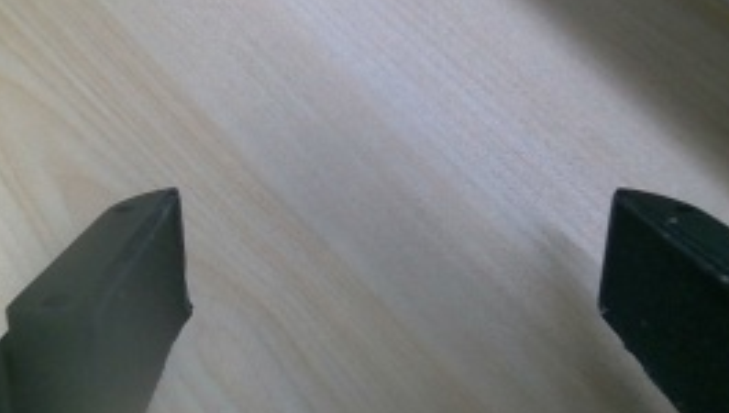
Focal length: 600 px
Prompt: Could you tell me how far apart point (235, 315) and point (301, 177) really are, in centimeters? Round it.
Response: It comes to 3 centimeters.

Prompt: distance camera point (598, 89)
(in centimeters) Round it.
Response: It's 13 centimeters away.

Prompt: What is the depth value of point (105, 15), in centimeters? Round it.
Response: Roughly 15 centimeters from the viewpoint.

Prompt: How far does point (535, 106) lie from the point of view of this shot, in centimeters? Round it.
Response: About 13 centimeters from the camera.

Prompt: I want to know how far point (105, 15) is from point (598, 89). (in centimeters) Round it.
Response: 12 centimeters

Prompt: Does point (235, 315) lie beyond 8.3 centimeters of the camera? Return a boolean.
Response: True

Prompt: How far do you reckon point (535, 106) is from point (358, 61), in centimeters? Round it.
Response: I get 4 centimeters.

